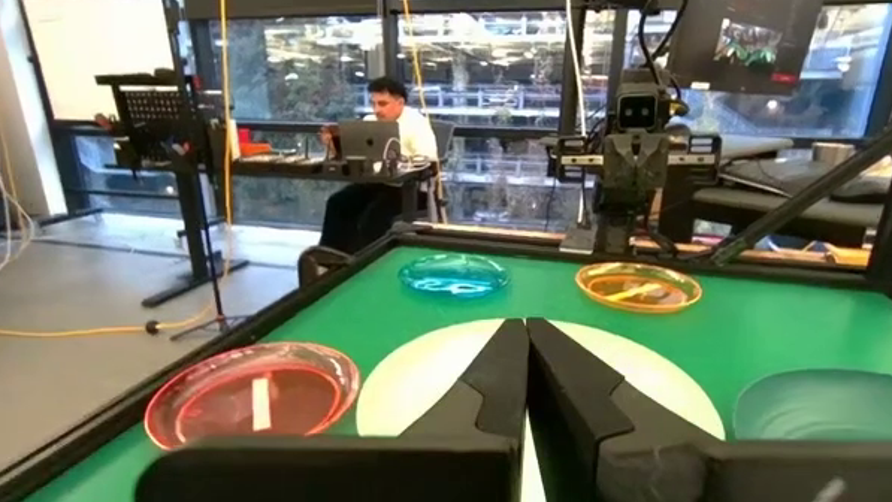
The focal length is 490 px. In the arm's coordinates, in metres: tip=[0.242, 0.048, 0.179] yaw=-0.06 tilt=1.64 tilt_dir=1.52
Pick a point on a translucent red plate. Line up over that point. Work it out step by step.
Translucent red plate: at (278, 389)
Going straight down, the gripper lands: below the picture
Error right in the picture ~ -0.180 m
Error up in the picture ~ 0.272 m
Picture right, in the arm's axes = (cos(yaw), sin(yaw)) = (cos(-0.06), sin(-0.06)) = (0.998, -0.060)
Picture up, in the arm's axes = (-sin(yaw), cos(yaw)) = (0.060, 0.998)
Move = error right * picture right + error up * picture up = -0.180 * (0.998, -0.060) + 0.272 * (0.060, 0.998) = (-0.163, 0.282) m
Goal = tip + move = (0.242, 0.048) + (-0.163, 0.282) = (0.079, 0.330) m
Distance to move = sqrt((-0.163)**2 + 0.282**2) = 0.326 m
Lined up already (within 0.02 m)? 0.326 >= 0.02, so no
